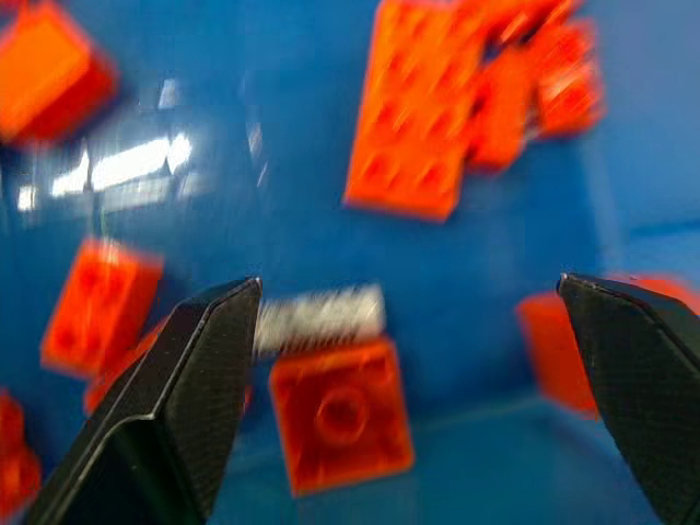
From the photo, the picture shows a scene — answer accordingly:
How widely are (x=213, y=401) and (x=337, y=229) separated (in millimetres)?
74

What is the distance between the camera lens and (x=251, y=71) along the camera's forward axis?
0.464ft

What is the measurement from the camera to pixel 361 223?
137mm

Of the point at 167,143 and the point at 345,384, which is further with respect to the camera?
the point at 167,143

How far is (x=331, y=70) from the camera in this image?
0.141m

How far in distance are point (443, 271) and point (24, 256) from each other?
0.131 metres

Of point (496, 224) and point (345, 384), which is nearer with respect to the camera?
point (345, 384)

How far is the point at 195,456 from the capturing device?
6.7 cm

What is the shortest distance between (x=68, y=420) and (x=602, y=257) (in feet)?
0.570

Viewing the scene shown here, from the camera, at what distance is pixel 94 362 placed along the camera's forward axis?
0.370ft

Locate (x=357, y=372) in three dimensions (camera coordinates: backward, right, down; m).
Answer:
(-0.113, 0.003, 0.029)

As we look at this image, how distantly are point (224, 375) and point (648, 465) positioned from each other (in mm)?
76

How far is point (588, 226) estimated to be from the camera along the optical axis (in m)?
0.140

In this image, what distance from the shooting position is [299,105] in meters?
0.140

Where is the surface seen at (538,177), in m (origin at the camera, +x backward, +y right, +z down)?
(-0.140, 0.063, -0.028)

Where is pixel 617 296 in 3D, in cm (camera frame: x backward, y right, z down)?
(-8.2, 5.2, 0.7)

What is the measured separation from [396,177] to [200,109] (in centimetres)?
6.8

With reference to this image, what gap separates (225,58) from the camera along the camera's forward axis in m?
0.142

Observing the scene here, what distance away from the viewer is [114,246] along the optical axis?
0.134 meters

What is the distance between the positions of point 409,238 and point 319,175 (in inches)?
1.38
